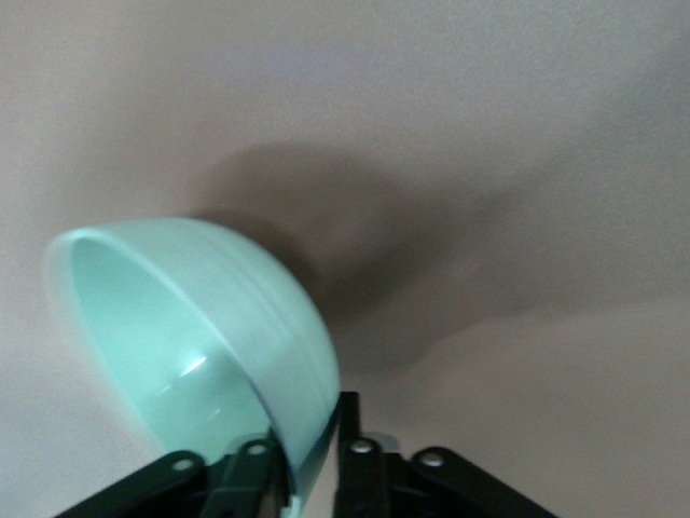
How far is the spot at pixel <371, 478> from me, looking through this camera? -> 9.9 centimeters
please estimate depth for the green bowl seen at <195, 336> -> 20.7 centimeters
depth of the spot at pixel <216, 73> -> 17.2 centimeters
how far the green bowl seen at <195, 336> from the spot at pixel <163, 329> -> 1.6 centimeters
